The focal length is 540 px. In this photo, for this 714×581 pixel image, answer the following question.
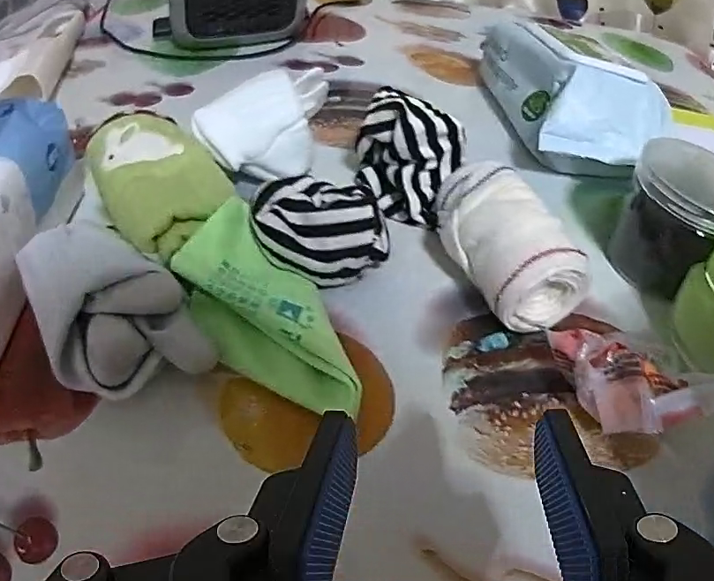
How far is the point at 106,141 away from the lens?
0.799 feet

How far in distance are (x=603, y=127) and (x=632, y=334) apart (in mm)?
129

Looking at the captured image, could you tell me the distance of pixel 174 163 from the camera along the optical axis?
238 millimetres

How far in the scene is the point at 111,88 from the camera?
366 millimetres

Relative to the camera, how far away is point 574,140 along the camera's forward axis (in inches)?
11.15

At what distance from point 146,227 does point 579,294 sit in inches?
7.00

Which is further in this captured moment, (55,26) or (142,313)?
(55,26)

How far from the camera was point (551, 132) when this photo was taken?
0.283 m

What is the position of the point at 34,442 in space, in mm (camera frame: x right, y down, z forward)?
(-125, 57, 175)

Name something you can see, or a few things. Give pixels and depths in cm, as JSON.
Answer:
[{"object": "dark jar", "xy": [684, 216], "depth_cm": 20.9}, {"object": "grey sock", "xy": [108, 313], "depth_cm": 17.6}, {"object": "green plush", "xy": [153, 175], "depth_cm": 22.7}, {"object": "rolled white towel", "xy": [519, 251], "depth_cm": 20.1}, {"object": "white sock", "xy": [266, 123], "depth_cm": 26.0}, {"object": "green cloth", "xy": [256, 303], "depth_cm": 19.7}]

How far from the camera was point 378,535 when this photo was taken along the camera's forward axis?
16.3 centimetres

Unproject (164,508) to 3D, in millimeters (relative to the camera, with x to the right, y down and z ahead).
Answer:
(-67, 72, 165)

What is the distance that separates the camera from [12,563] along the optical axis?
14.2 cm

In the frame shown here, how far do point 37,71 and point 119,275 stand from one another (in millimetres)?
246

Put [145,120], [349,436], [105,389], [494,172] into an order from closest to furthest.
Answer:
[349,436]
[105,389]
[494,172]
[145,120]

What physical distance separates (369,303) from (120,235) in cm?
10.9

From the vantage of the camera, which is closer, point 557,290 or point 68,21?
point 557,290

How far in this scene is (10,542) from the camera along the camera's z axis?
14.7 cm
